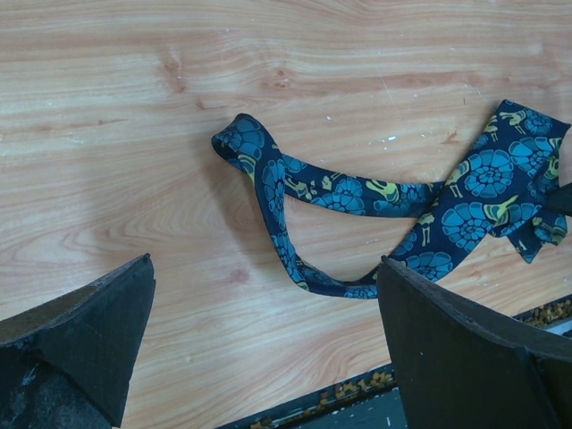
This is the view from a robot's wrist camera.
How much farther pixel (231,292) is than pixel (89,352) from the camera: 8.7 in.
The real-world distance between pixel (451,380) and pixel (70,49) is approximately 12.2 in.
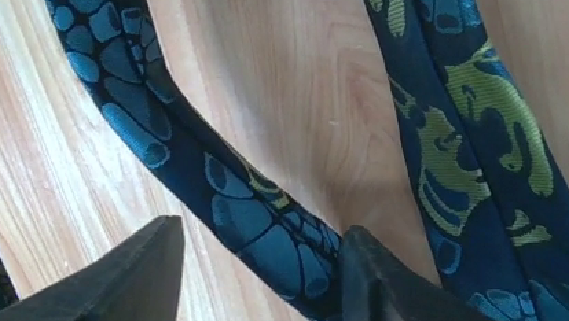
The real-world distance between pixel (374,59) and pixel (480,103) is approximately 1.3 in.
